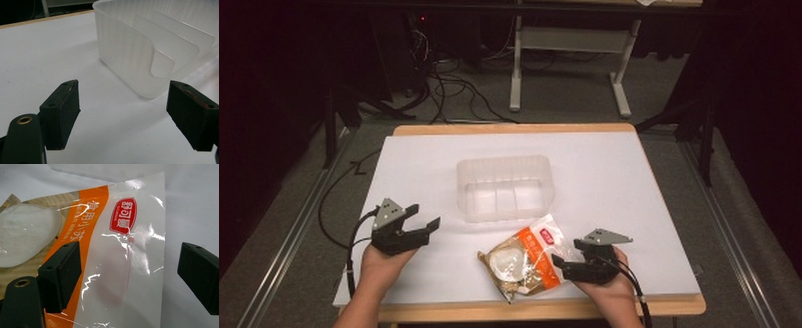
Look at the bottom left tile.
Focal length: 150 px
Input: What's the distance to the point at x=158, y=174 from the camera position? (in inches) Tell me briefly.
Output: The point at x=158, y=174 sits 6.1 inches from the camera.
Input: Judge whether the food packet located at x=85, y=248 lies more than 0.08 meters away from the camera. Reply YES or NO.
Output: YES.
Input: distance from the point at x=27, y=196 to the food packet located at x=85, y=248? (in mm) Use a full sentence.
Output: The vector from the point at x=27, y=196 to the food packet located at x=85, y=248 has a length of 168 millimeters.
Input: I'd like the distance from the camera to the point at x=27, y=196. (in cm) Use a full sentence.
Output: The point at x=27, y=196 appears at a camera distance of 23.0 centimeters.
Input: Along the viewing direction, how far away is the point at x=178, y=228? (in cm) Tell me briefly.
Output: The depth of the point at x=178, y=228 is 14.6 centimeters.
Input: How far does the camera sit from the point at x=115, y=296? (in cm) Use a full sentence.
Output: From where the picture was taken, the point at x=115, y=296 is about 10.6 centimeters away.
